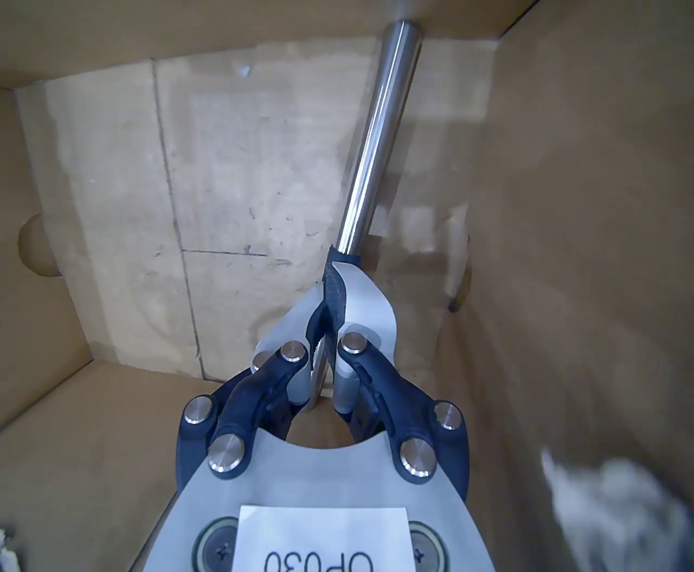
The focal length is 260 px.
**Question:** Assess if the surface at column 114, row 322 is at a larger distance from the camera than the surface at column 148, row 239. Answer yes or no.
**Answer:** yes

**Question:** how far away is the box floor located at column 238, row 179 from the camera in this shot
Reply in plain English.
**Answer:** I'd say 43.6 cm.

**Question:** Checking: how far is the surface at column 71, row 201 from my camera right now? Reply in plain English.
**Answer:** 50.4 cm or so.

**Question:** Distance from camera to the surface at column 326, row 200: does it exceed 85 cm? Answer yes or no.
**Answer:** no

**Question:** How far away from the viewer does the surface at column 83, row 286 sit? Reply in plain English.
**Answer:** The camera is 58.2 cm from the surface at column 83, row 286.

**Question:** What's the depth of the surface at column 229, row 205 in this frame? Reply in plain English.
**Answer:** Roughly 45.7 cm from the viewpoint.

